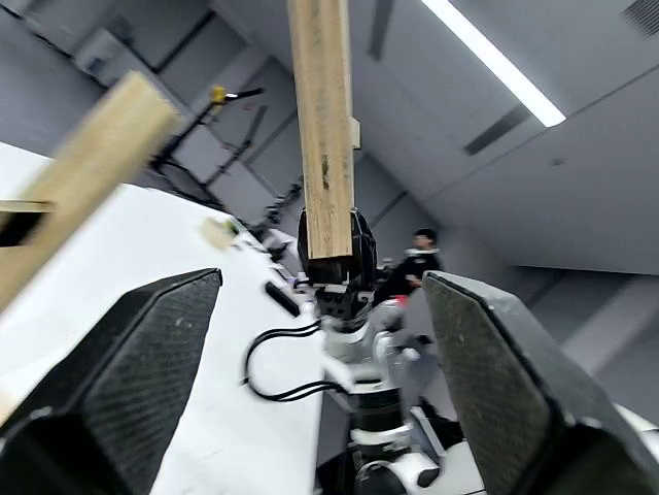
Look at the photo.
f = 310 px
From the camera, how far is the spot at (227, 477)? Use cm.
32.5 cm

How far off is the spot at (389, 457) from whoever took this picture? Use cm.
35.0 cm

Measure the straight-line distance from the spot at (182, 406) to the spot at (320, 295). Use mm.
237 mm

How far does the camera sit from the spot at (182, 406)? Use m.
0.077 m

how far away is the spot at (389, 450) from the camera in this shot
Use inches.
13.8 in

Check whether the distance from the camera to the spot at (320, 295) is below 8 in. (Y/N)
N

